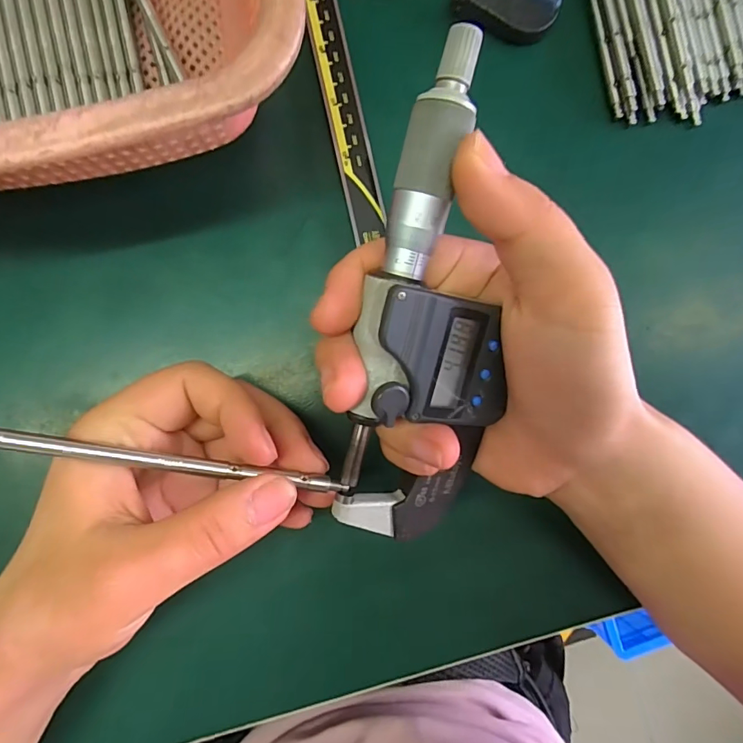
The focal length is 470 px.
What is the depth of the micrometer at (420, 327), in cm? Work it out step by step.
Endpoints: (472, 25), (407, 538)
Real span ≈ 16.2 cm
Apparent span = √((472 − 407)² + (538 − 25)²) = 517 px
Distance = focal length × real span / apparent span = 470 × 16.2 / 517 = 14.7 cm
